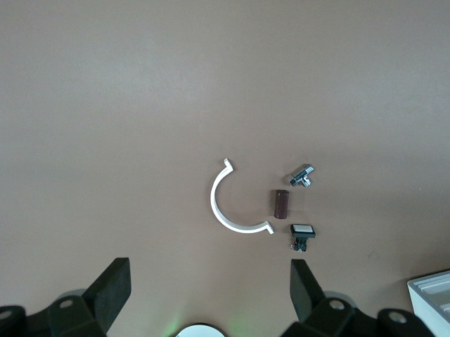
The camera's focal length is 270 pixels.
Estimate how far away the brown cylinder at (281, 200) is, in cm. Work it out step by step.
Physical size: about 6.5 cm
Opposite edges: (280, 218), (282, 190)
Size in the image = sqrt((282 - 280)^2 + (218 - 190)^2) = 28 px
Depth = focal length * physical size / size in the image = 270 * 6.5 / 28 = 62.7 cm
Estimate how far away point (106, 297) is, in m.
0.123
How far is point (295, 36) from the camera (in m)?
0.545
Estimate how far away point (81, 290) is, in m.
0.652
